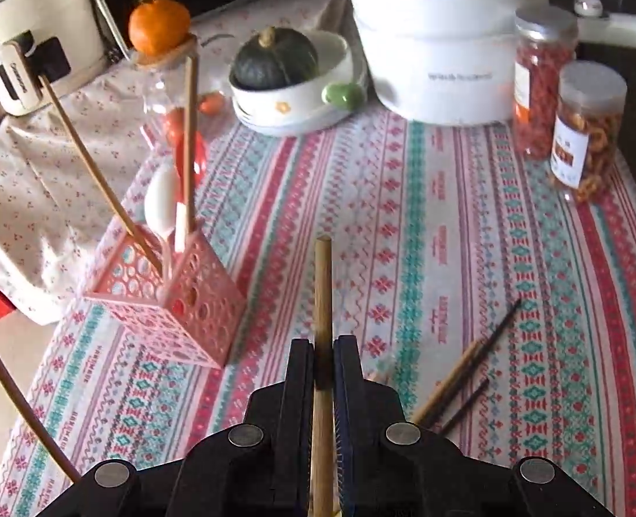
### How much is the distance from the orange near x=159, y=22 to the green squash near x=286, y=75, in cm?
18.0 centimetres

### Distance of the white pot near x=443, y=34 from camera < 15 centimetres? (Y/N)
N

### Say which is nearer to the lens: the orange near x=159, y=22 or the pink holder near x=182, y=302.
the pink holder

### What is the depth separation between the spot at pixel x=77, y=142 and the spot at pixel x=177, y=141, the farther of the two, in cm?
27.5 centimetres

